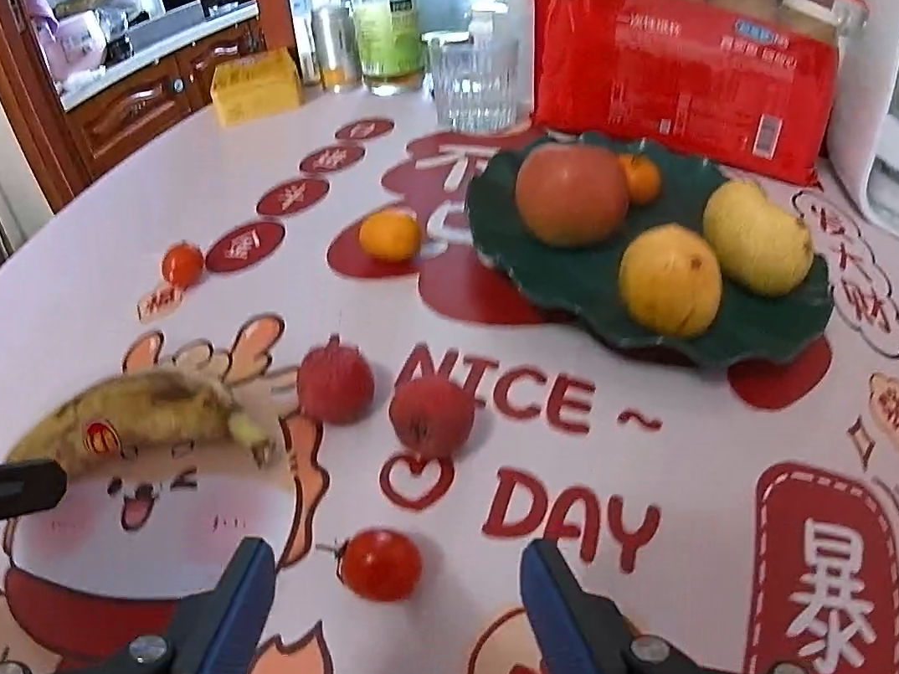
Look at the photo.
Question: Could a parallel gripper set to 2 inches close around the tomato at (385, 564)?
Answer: yes

